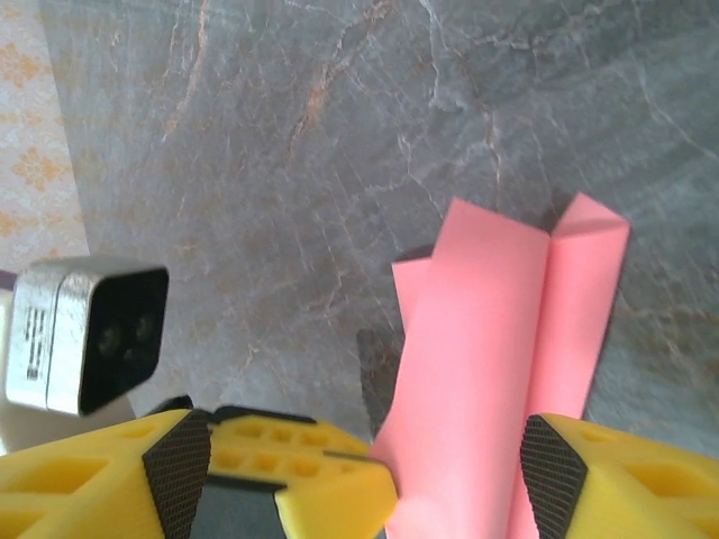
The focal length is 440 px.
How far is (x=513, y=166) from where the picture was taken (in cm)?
12.0

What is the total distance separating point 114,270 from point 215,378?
0.672ft

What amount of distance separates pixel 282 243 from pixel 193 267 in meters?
0.125

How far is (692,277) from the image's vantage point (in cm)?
9.4

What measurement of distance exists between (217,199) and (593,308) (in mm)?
218

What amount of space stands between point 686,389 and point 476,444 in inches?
2.08

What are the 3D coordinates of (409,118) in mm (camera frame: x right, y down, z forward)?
(15, -49, 144)

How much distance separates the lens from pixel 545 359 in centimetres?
11.9

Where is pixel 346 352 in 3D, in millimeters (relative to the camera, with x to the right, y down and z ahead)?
(-8, 38, 192)

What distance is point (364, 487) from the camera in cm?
13.4

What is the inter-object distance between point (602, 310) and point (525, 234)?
0.027 metres

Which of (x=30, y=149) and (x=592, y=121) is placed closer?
(x=592, y=121)

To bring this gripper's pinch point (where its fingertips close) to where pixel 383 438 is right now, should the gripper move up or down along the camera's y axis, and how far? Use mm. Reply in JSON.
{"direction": "down", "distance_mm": 22}

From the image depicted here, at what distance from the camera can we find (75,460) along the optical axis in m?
0.071

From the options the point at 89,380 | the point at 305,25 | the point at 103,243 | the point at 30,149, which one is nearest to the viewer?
the point at 89,380

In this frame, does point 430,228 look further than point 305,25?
No

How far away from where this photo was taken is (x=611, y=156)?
0.102 meters

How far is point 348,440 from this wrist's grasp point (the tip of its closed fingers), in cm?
6.9

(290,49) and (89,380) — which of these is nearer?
(89,380)

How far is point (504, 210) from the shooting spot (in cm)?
12.4

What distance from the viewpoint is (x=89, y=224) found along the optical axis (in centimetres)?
55.7

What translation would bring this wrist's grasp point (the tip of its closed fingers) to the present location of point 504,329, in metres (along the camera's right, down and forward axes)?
(0.037, -0.018, 0.022)

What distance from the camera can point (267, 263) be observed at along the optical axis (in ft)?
0.756

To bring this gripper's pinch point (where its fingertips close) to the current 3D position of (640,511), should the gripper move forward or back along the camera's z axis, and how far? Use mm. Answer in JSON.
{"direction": "back", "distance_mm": 37}

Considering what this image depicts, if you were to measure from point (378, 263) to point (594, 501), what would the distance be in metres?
0.112

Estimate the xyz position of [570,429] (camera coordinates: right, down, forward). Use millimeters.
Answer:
(38, 30, 80)

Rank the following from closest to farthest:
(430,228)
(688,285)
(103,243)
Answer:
(688,285) → (430,228) → (103,243)
